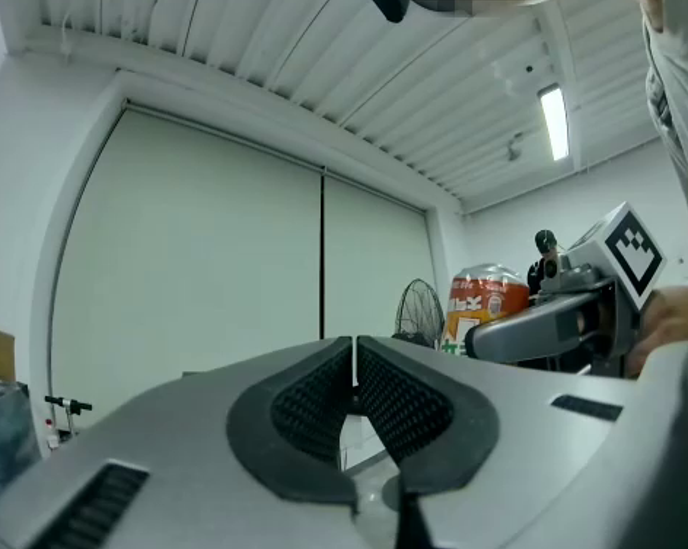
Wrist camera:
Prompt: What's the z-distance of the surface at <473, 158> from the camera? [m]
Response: About 2.12 m.

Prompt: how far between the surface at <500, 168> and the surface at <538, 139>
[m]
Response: I'd say 0.63 m.

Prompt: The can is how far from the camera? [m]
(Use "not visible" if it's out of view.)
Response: It's 0.14 m away.

